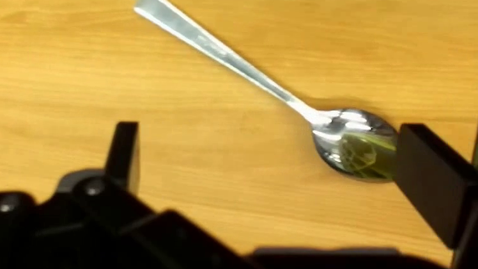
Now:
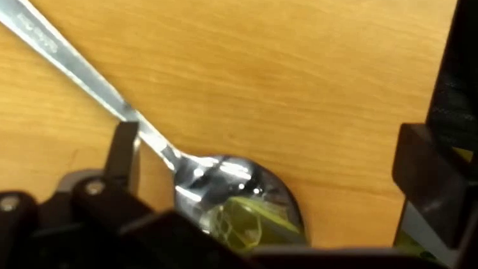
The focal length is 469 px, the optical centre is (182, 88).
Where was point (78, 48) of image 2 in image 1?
[236, 52]
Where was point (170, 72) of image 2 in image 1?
[299, 58]
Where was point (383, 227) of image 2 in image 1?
[463, 142]
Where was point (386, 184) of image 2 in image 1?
[462, 114]
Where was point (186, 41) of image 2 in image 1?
[307, 37]
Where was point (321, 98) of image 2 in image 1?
[407, 61]
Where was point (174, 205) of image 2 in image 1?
[312, 142]
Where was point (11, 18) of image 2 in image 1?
[193, 40]
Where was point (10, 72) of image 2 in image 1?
[197, 73]
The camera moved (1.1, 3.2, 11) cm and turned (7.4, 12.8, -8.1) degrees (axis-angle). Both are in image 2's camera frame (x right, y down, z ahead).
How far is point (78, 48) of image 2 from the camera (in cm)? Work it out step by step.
Match in image 1: (236, 52)
Lens distortion: small
With the camera's turn undone = (236, 52) rotated by (-7.4, -12.8, 8.1) degrees = (131, 113)
Disparity in y = 113 − 48 = 65 px
Pixels from centre = 113 − 88 = 25 px
Depth = (focal length × move down − pixels from centre × move ahead) / disparity = (469 × 3.2 − 25 × 11) / 65 = (1500.8 − 275) / 65 = 1225.8 / 65 = 18.9 cm
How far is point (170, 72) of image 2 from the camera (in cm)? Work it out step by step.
Match in image 1: (299, 58)
Lens distortion: small
With the camera's turn undone = (299, 58) rotated by (-7.4, -12.8, 8.1) degrees = (191, 128)
Disparity in y = 128 − 72 = 56 px
Pixels from centre = 128 − 88 = 40 px
Depth = (focal length × move down − pixels from centre × move ahead) / disparity = (469 × 3.2 − 40 × 11) / 56 = (1500.8 − 440) / 56 = 1060.8 / 56 = 18.9 cm
